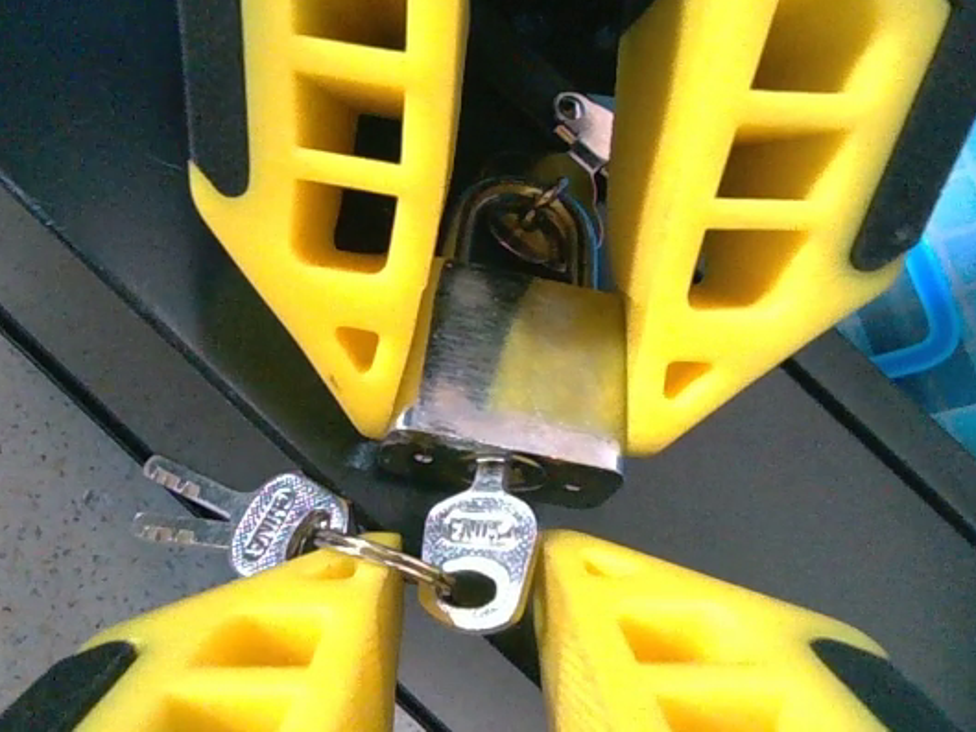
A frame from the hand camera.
Input: Compared with the squat silvery-brass padlock seen at [510, 373], is the spare key seen at [261, 520] on the right or the left in the picture?
Output: Left.
Input: In which vertical direction, as seen in the image, should the gripper move to get closer to the blue-streaked painted lid seen at [30, 124]?
Output: Up.
Input: The blue-streaked painted lid seen at [30, 124] doesn't move. Which way, right or left, does the small silvery key seen at [473, 557] need to travel in the image to reach it?
Output: Left.
Input: To be placed on the squat silvery-brass padlock seen at [510, 373], does the spare key seen at [261, 520] have to go down or up in the frame?
Output: Up.
